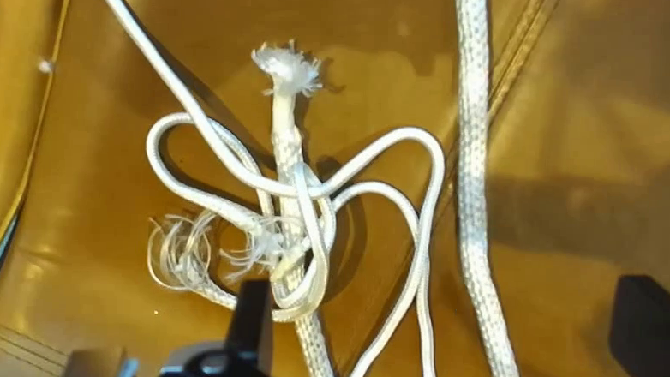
Measured in 3D, the distance from the surface at [154, 193] to the surface at [9, 274] is 10.4 centimeters.
Going straight from the surface at [151, 162] to the surface at [615, 326] covers 25.6 centimeters.
The distance between the lens and the surface at [615, 326] is 16.0 centimeters.
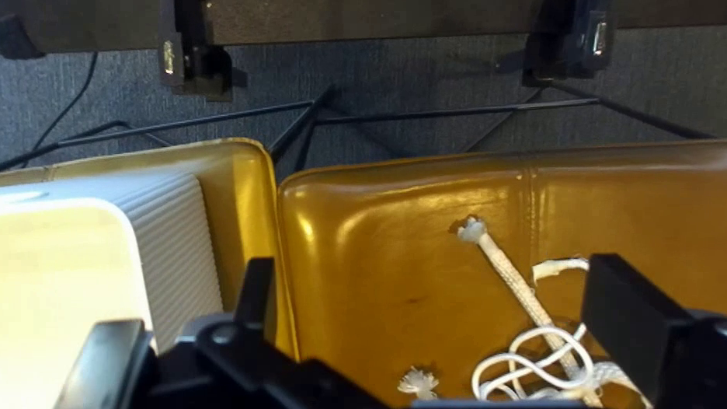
Measured in 3D, the distance from the surface at [421, 72] to the surface at [585, 120] is 33.1 centimeters.
Going straight from the surface at [412, 165] to the surface at [526, 340] covers 19.7 centimeters.
The distance between the lens and the surface at [526, 340] is 54.1 centimeters.
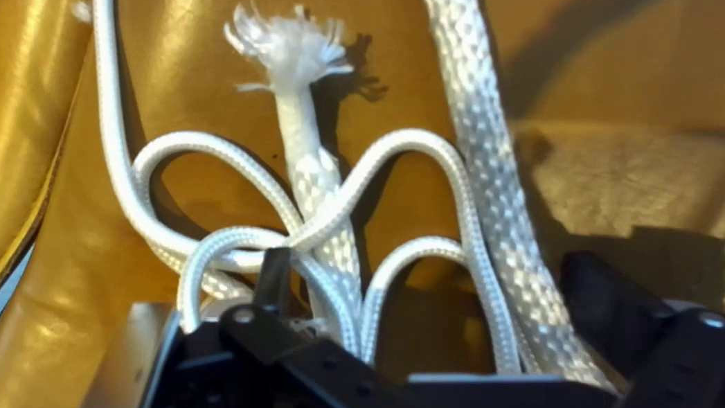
Measured in 3D, the distance from the surface at [125, 352] to the surface at [324, 193] is 7.8 centimeters.
Going straight from the surface at [473, 1] to the surface at [605, 303] covers 9.1 centimeters.
The distance between the lens and the surface at [269, 104] is 17.0 centimeters.
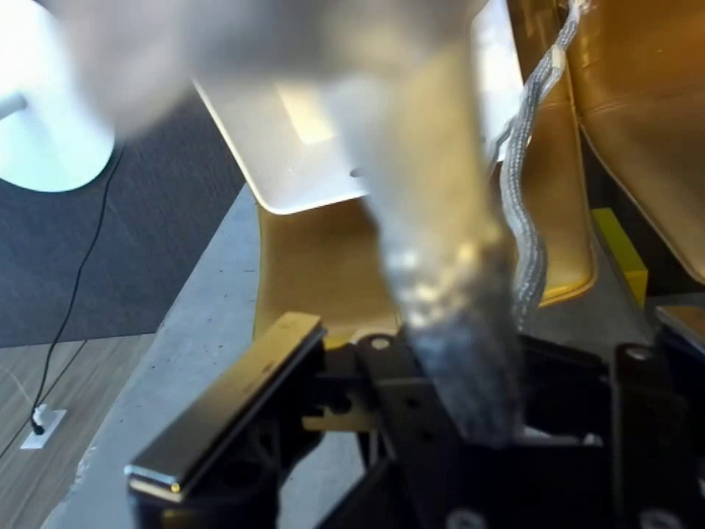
Measured in 3D, the distance from the surface at [325, 246] to the surface at [381, 286] is 10.1 centimeters.
Going straight from the surface at [662, 37] to the surface at [628, 62] covers 3.7 centimeters.
The distance between the lens and the surface at [662, 37] is 58.0 centimeters.
